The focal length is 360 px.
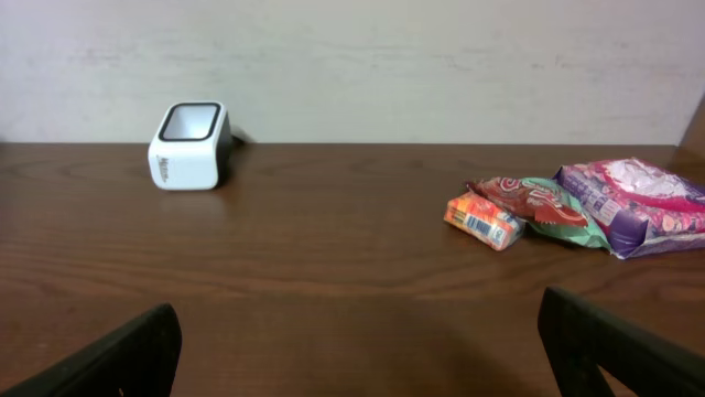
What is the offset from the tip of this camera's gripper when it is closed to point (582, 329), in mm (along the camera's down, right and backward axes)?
(-6, 51, 18)

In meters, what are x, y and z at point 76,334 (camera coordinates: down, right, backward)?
(0.113, -0.223, -0.289)

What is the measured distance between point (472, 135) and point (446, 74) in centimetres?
11.6

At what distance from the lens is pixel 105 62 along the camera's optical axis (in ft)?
1.848

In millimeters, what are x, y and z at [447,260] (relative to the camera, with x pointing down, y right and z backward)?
(65, 101, -366)

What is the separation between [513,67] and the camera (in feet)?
1.834

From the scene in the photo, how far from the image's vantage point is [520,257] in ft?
1.210

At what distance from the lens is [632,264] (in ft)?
1.176

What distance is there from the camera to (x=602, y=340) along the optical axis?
0.072 m

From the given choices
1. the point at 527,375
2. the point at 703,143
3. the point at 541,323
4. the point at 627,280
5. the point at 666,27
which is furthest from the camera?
the point at 703,143

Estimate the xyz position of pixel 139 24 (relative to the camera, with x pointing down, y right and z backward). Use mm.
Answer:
(-260, -317, -535)

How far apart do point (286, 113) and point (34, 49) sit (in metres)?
0.402

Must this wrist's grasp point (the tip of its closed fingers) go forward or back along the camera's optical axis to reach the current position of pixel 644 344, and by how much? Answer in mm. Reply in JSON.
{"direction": "back", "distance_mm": 31}

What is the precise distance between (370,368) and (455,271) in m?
0.136

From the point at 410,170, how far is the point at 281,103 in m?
0.241

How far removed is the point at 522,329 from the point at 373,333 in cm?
12.3

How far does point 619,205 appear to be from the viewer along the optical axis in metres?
0.356

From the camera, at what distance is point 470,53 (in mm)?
549

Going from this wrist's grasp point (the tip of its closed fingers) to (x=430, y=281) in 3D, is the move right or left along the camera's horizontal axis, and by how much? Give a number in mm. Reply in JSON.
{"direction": "right", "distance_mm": 77}

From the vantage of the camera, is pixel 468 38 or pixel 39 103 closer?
pixel 468 38

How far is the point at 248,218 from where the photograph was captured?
1.407 feet

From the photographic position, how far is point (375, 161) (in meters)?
0.564

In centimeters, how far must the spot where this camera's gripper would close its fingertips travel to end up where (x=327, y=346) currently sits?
20.3

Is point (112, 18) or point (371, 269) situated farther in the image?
point (112, 18)

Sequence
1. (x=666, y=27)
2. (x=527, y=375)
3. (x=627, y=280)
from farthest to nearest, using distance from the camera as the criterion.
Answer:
(x=666, y=27), (x=627, y=280), (x=527, y=375)

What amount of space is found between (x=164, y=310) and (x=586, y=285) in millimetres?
369

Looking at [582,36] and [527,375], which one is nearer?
[527,375]
